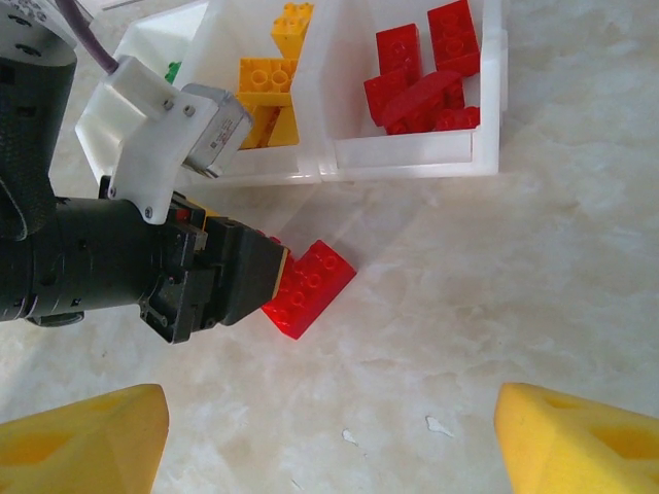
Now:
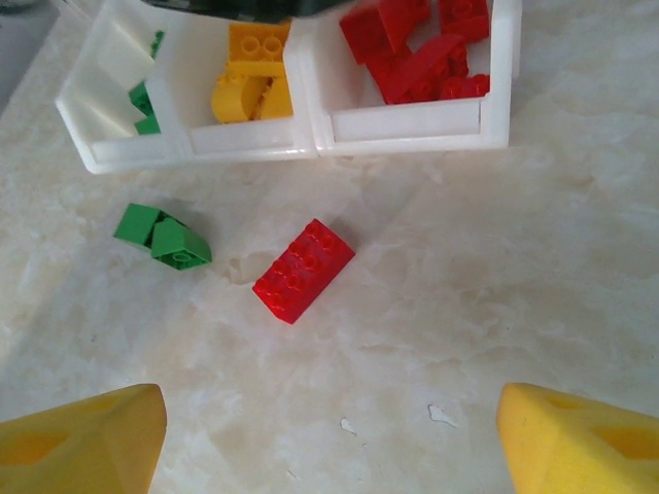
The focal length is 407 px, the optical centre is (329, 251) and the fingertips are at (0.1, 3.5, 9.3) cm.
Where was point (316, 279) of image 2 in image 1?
[320, 296]
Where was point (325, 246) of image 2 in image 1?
[329, 265]
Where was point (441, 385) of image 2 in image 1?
[438, 397]
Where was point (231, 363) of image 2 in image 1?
[237, 377]
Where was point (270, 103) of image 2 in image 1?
[277, 131]
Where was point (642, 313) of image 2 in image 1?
[624, 328]
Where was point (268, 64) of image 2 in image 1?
[275, 95]
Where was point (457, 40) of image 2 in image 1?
[453, 77]
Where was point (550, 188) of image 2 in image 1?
[538, 212]
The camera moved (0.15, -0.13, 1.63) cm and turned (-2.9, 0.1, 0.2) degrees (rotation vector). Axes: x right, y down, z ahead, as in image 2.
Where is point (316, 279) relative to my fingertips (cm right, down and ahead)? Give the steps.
Same point in image 1: (320, 296)
Lens distortion: small
Corrected for the turn = (320, 296) rotated by (2.9, -0.1, -0.2) degrees = (319, 275)
Disparity in y = 275 − 279 = -4 px, too small to triangulate
Estimated depth ≈ 25.3 cm
Right of the camera = (x − centre x) × depth ÷ focal length = (316 − 329) × 25.3 ÷ 407 = -0.8 cm
Down from the camera = (y − centre y) × depth ÷ focal length = (279 − 251) × 25.3 ÷ 407 = 1.7 cm
Offset = (right, down, depth) − fingertips = (-0.8, 1.7, 25.3) − (0.1, 3.5, 9.3) = (-0.9, -1.8, 16.0) cm
If I closed now, would that point be between the fingertips? no
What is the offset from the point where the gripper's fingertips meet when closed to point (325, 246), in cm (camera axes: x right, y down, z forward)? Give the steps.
Same point in image 1: (329, 265)
Lens distortion: small
Corrected for the turn = (329, 265) rotated by (2.9, -0.1, -0.2) degrees = (328, 244)
Disparity in x = 328 − 325 = 3 px, too small to triangulate
Estimated depth ≈ 25.4 cm
Right of the camera = (x − centre x) × depth ÷ focal length = (325 − 329) × 25.4 ÷ 407 = -0.2 cm
Down from the camera = (y − centre y) × depth ÷ focal length = (246 − 251) × 25.4 ÷ 407 = -0.3 cm
Offset = (right, down, depth) − fingertips = (-0.2, -0.3, 25.4) − (0.1, 3.5, 9.3) = (-0.3, -3.8, 16.1) cm
If I closed now, would that point be between the fingertips? no
